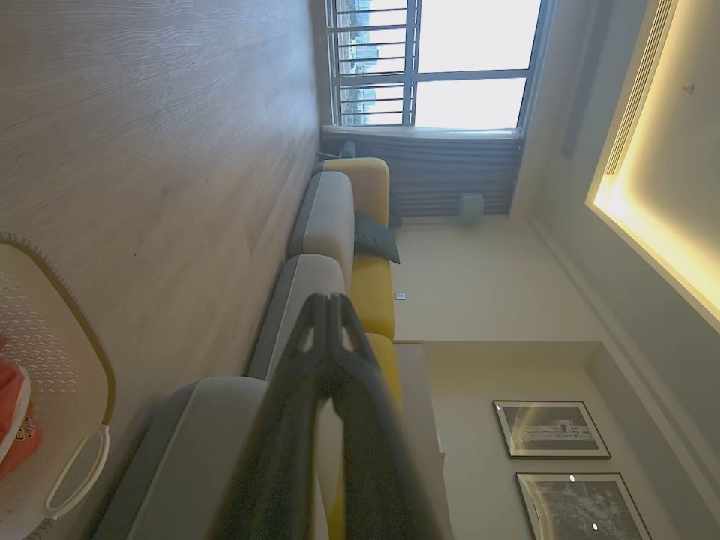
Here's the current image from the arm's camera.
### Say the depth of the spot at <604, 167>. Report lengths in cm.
about 327.0 cm

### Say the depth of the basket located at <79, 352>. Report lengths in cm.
about 44.5 cm

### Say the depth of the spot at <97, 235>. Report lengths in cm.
about 64.2 cm

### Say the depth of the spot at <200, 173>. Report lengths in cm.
about 105.8 cm

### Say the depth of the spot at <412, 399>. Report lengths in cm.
about 229.3 cm

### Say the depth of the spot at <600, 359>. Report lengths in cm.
about 275.2 cm

